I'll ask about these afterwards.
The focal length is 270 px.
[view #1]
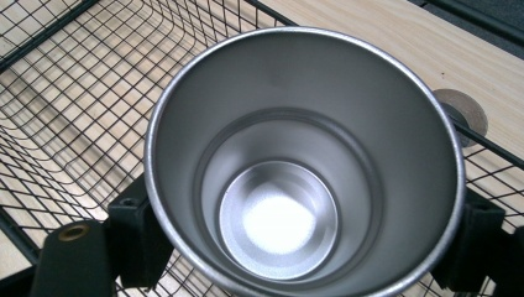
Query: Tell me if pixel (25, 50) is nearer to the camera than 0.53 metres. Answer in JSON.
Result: {"value": true}
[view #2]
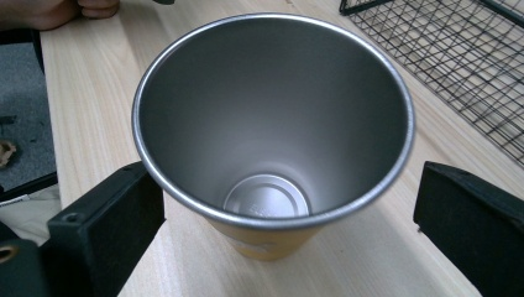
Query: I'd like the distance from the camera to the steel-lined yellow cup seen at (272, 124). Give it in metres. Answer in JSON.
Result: {"value_m": 0.146}
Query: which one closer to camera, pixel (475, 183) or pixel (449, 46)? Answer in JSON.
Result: {"value": "pixel (475, 183)"}
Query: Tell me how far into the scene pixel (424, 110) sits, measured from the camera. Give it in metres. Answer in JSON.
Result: {"value_m": 0.227}
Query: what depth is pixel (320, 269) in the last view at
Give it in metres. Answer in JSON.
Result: {"value_m": 0.161}
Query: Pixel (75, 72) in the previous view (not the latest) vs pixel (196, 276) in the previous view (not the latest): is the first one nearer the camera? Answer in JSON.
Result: {"value": false}
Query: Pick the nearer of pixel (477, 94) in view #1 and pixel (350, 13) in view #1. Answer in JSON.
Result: {"value": "pixel (477, 94) in view #1"}
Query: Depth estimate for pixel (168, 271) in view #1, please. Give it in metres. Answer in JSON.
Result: {"value_m": 0.164}
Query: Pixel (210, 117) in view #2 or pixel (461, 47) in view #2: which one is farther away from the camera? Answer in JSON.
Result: {"value": "pixel (461, 47) in view #2"}
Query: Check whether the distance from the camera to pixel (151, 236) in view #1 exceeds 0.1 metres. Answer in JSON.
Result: {"value": false}
